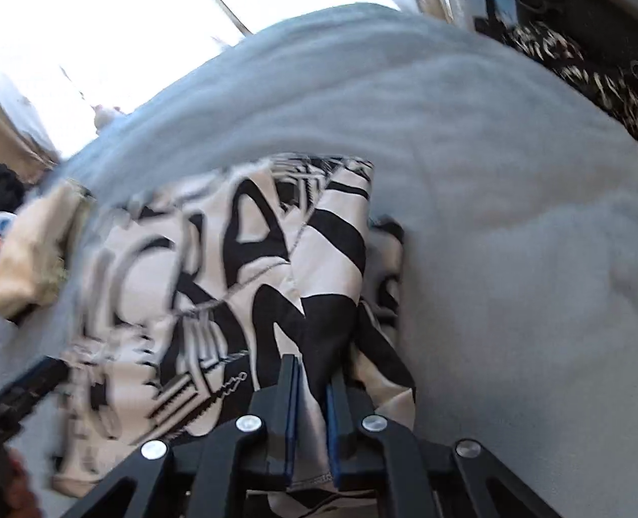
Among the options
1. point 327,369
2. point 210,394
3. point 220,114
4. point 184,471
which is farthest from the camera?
point 220,114

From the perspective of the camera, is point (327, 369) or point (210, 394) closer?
point (327, 369)

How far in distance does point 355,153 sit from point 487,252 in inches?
7.01

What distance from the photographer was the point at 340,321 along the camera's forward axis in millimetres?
110

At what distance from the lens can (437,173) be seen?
10.68 inches

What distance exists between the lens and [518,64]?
0.34 m

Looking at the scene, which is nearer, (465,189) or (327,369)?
(327,369)

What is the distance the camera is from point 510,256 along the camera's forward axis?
8.02 inches

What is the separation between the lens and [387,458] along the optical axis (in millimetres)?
59

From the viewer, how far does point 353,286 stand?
122mm

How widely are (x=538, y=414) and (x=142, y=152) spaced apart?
28.90 inches

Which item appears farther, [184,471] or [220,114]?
[220,114]

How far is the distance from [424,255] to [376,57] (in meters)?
0.41

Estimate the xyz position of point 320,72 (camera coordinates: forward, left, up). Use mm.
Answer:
(469, -5, 323)

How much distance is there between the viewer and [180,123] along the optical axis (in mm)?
554

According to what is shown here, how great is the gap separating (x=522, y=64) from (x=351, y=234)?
463mm

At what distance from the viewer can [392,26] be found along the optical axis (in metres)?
0.52

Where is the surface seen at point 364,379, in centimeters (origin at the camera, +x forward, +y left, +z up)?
(10.0, -1.6, -4.1)

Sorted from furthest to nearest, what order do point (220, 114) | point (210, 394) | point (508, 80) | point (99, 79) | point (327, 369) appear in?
point (99, 79)
point (220, 114)
point (508, 80)
point (210, 394)
point (327, 369)

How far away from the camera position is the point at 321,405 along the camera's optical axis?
0.09m

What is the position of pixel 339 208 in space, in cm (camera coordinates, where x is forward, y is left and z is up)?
(15.4, -1.0, 2.5)

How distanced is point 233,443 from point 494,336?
0.586 ft

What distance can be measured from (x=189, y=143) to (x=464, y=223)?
18.22 inches
